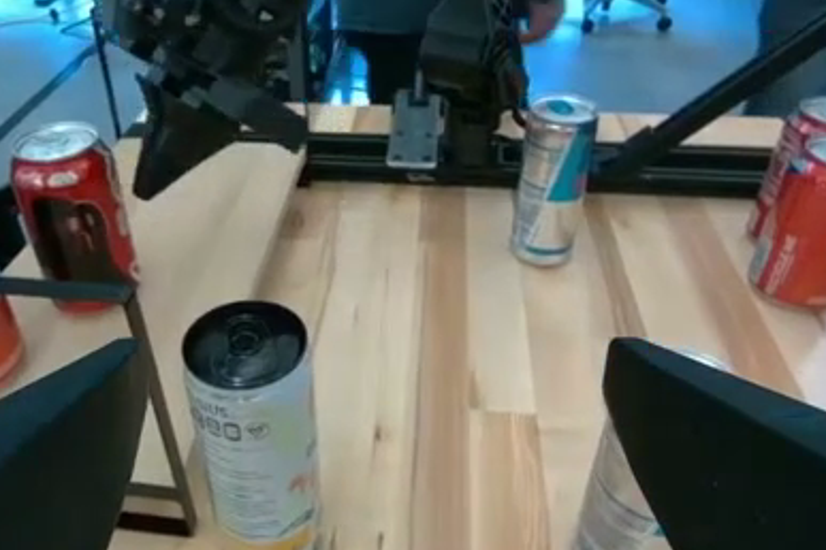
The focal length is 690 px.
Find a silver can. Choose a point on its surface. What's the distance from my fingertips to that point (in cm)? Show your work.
Where the fingertips would meet: pixel (377, 371), depth ≈ 11.0 cm
Silver can: pixel (255, 435), depth ≈ 29.1 cm
Ahead = object depth - fingertip depth = 29.1 - 11.0 = 18.1 cm
Right of the fingertips ≈ -3.5 cm
Down from the fingertips ≈ 5.9 cm
Distance = √(ahead² + right² + down²) = √(18.1² + (-3.5)² + 5.9²) = 19.4 cm
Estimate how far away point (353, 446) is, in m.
0.45
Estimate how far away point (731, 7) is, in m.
3.91
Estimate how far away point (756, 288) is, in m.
0.56
